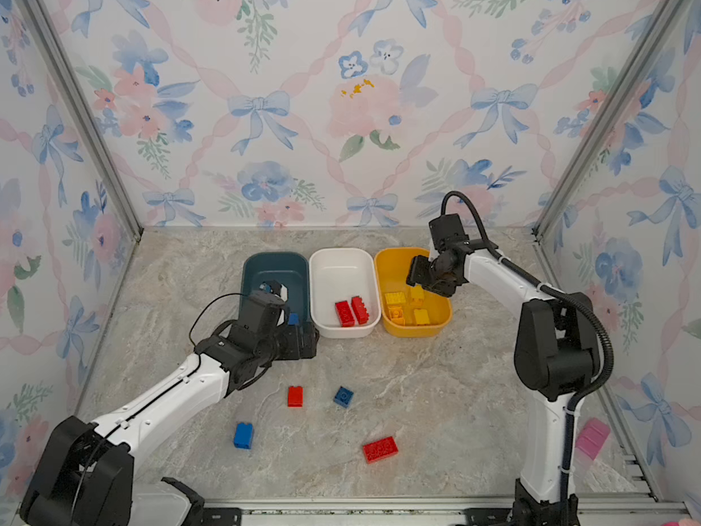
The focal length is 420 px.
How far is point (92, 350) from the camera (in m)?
1.04
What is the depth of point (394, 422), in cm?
88.5
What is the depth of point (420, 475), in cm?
81.9
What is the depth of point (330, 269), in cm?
112.0
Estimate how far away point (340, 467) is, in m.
0.83
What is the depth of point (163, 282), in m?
1.11
